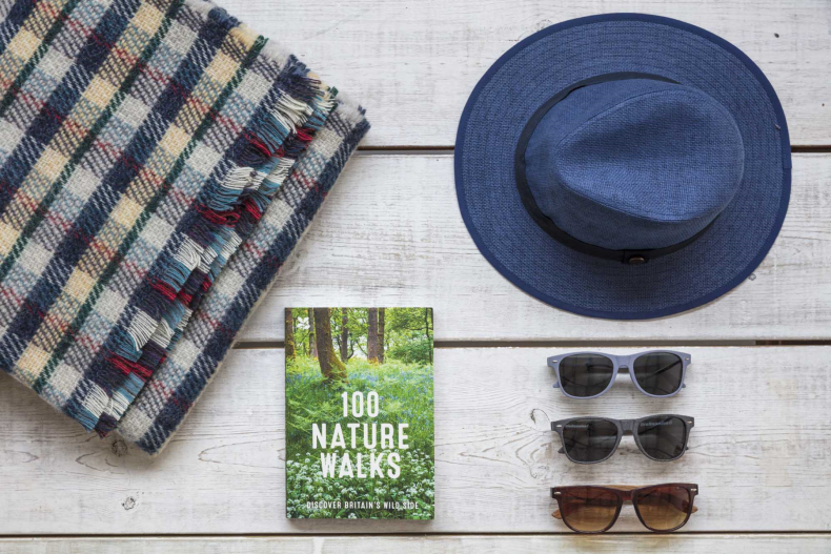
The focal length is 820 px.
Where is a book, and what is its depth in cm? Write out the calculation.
Location: (361, 413)
Endpoints: (359, 308), (361, 518)
Apparent size = sqrt((361 - 359)**2 + (518 - 308)**2) = 210 px
True size ~ 20.7 cm
Depth = focal length * true size / apparent size = 820 * 20.7 / 210 = 80.8 cm
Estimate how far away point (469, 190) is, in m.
0.810
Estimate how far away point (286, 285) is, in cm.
81.4
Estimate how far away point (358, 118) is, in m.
0.793
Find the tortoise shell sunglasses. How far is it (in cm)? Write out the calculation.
Location: (612, 498)
Endpoints: (551, 514), (695, 508)
Apparent size = sqrt((695 - 551)**2 + (514 - 508)**2) = 144 px
True size ~ 14.2 cm
Depth = focal length * true size / apparent size = 820 * 14.2 / 144 = 80.9 cm
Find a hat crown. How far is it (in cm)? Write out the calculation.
Location: (634, 163)
Endpoints: (527, 169), (742, 155)
Apparent size = sqrt((742 - 527)**2 + (169 - 155)**2) = 215 px
True size ~ 19.1 cm
Depth = focal length * true size / apparent size = 820 * 19.1 / 215 = 72.8 cm
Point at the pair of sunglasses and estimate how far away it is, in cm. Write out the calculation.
Location: (611, 432)
Endpoints: (560, 438), (689, 434)
Apparent size = sqrt((689 - 560)**2 + (438 - 434)**2) = 129 px
True size ~ 12.7 cm
Depth = focal length * true size / apparent size = 820 * 12.7 / 129 = 80.7 cm
